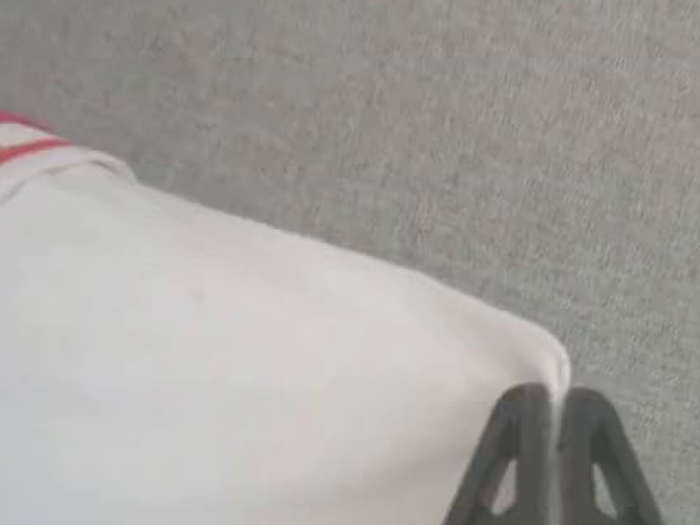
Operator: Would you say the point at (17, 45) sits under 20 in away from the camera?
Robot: Yep
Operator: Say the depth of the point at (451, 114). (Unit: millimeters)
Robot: 196 mm
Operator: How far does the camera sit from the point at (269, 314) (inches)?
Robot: 5.8 in
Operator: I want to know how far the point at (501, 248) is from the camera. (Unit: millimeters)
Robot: 182 mm
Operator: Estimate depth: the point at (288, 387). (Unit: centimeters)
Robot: 14.3 cm
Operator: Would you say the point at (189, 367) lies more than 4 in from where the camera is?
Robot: Yep
